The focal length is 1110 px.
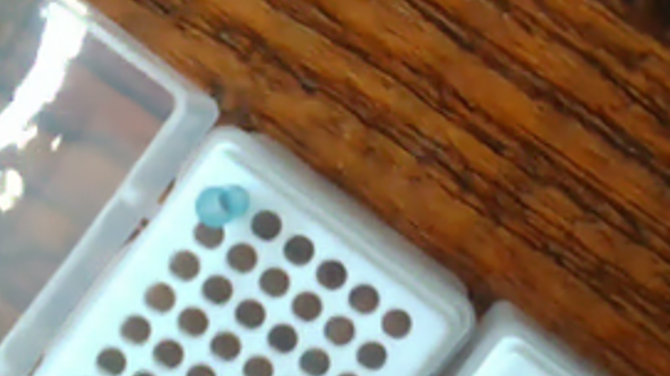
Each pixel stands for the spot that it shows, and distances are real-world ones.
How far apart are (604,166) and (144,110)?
0.461 feet

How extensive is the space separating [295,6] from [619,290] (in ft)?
0.430

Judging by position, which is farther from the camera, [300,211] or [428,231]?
[428,231]

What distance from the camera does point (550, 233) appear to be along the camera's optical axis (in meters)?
0.336

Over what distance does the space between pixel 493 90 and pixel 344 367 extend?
0.100m

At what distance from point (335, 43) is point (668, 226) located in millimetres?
116

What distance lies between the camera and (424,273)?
1.010 ft

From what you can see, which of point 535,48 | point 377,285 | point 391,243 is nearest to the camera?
point 377,285

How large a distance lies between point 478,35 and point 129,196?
0.369 ft

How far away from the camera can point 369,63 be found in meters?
0.339

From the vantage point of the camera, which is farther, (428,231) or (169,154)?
(428,231)

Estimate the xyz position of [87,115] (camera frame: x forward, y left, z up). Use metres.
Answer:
(0.346, 0.074, 0.022)

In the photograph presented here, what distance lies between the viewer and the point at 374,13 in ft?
1.108

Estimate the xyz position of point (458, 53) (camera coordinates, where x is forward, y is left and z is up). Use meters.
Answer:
(0.336, -0.037, 0.041)

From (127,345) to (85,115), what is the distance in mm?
84

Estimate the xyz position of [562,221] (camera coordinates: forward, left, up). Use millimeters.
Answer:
(336, -69, -10)

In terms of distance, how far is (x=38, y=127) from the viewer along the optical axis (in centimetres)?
34.8

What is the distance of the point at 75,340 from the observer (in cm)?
29.8

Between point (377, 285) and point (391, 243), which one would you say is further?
point (391, 243)

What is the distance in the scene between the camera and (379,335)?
286 millimetres

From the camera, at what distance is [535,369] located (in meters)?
0.287

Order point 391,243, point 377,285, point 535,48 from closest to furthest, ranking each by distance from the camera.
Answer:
point 377,285 → point 391,243 → point 535,48

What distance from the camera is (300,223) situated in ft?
0.938
